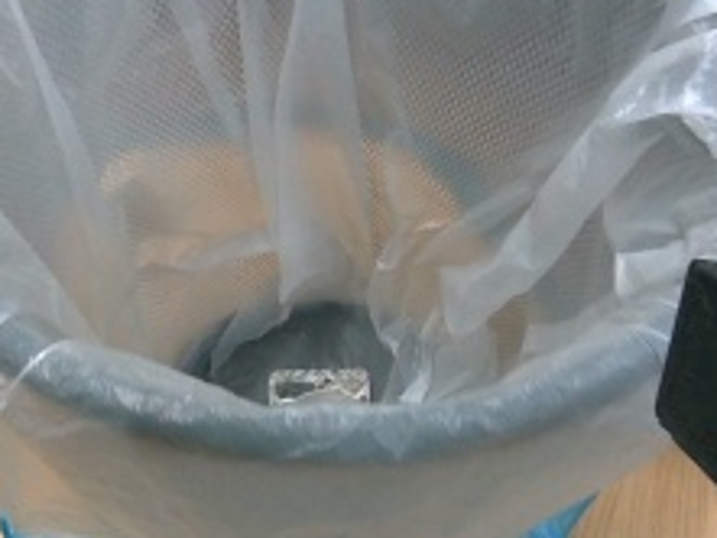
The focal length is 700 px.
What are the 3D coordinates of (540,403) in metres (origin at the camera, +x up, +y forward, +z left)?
(-0.024, 0.126, -0.031)

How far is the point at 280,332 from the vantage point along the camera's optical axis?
0.43 m

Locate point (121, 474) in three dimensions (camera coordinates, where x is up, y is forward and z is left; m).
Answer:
(-0.040, 0.130, 0.046)

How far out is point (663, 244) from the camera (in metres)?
0.19

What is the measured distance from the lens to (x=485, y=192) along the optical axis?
31.8 cm

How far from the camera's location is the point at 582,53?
253mm

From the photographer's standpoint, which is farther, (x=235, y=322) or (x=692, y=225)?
(x=235, y=322)

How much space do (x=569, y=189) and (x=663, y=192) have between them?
0.107 feet

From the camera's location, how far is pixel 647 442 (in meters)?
0.15

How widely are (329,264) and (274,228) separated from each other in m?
0.05

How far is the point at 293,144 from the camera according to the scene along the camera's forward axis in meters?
0.33

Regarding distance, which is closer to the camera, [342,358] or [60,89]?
[60,89]

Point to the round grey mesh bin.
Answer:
[300,429]

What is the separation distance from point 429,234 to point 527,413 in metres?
0.23

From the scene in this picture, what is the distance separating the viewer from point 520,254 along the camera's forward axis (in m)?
0.26

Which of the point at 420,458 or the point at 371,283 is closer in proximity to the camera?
the point at 420,458

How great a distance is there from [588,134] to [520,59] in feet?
0.23

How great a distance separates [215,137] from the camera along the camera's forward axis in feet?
1.05
